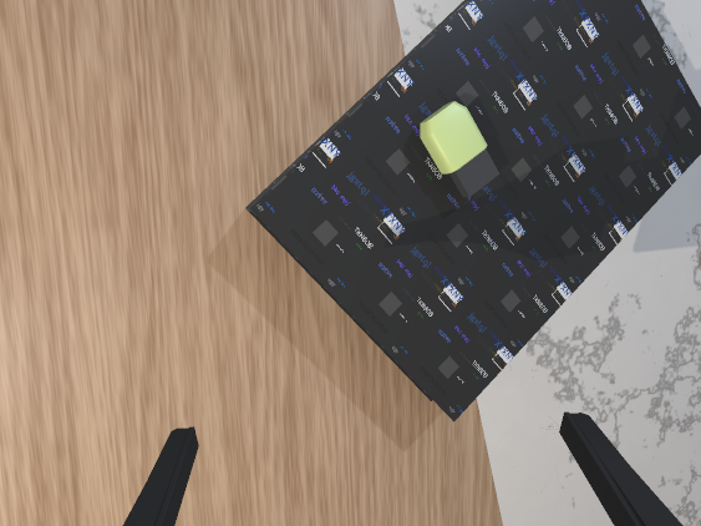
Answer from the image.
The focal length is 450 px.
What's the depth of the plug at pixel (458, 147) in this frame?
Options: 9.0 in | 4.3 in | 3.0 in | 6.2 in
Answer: 9.0 in
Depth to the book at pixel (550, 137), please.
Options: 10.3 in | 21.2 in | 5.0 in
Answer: 10.3 in
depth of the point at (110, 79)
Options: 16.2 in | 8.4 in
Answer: 8.4 in
